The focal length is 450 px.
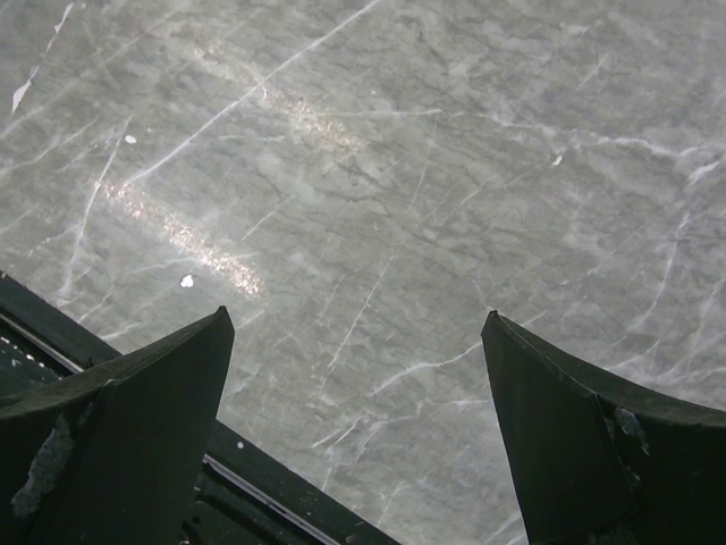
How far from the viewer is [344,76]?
0.297 meters

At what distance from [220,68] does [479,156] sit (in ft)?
0.607

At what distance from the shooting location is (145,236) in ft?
1.029

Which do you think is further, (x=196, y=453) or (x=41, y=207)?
(x=41, y=207)

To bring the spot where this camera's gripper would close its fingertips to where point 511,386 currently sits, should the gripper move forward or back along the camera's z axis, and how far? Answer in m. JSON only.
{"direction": "back", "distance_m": 0.029}

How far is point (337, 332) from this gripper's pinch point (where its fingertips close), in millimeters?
162

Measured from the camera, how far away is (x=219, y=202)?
30.8cm

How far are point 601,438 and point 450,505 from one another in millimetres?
276

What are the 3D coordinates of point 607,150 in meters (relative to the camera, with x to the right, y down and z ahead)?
(0.154, -0.078, 0.288)

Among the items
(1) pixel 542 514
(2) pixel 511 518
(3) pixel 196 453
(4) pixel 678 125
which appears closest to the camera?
(1) pixel 542 514

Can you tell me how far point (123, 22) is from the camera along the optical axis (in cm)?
30.5

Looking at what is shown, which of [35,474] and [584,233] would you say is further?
[584,233]

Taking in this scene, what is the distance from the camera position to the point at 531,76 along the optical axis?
0.289 m

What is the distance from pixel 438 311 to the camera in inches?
11.92

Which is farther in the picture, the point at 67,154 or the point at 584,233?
the point at 67,154

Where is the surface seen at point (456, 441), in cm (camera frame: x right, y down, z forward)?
(5.9, 11.8, 30.8)

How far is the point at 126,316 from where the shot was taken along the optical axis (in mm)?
319

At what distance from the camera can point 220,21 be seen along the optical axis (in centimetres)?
30.0

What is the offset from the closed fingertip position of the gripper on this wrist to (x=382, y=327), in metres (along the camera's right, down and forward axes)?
(0.013, 0.021, 0.157)

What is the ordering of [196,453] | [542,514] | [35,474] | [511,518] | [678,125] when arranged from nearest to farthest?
[35,474]
[542,514]
[196,453]
[678,125]
[511,518]

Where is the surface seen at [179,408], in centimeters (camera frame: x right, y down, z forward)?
(-4.8, 3.5, 11.1)

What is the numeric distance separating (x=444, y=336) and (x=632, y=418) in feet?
0.786

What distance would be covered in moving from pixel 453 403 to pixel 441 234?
0.381ft

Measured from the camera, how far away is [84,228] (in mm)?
317

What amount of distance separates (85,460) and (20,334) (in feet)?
1.091

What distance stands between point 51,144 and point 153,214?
0.295 ft

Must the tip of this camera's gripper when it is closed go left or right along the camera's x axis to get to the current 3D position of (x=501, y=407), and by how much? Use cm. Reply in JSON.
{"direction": "right", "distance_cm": 4.3}
